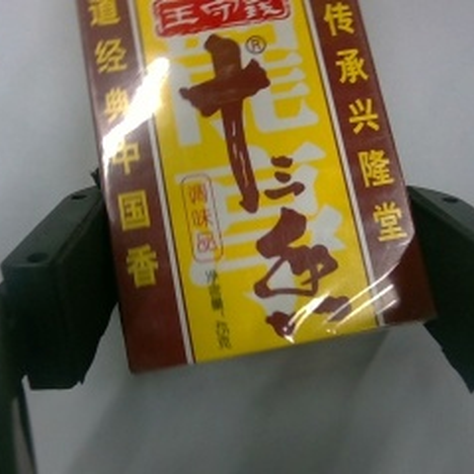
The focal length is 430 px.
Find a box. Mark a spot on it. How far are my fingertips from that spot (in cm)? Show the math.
Where the fingertips would meet: at (249, 218), depth ~ 10.8 cm
Box: at (267, 251), depth ~ 7.7 cm
Ahead = object depth - fingertip depth = 7.7 - 10.8 = -3.1 cm
Right of the fingertips ~ 0.2 cm
Down from the fingertips ~ 0.7 cm
Distance = sqrt(ahead**2 + right**2 + down**2) = sqrt((-3.1)**2 + 0.2**2 + 0.7**2) = 3.2 cm
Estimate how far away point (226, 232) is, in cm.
7.5
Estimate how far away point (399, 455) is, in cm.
9.8
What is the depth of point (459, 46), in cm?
11.5
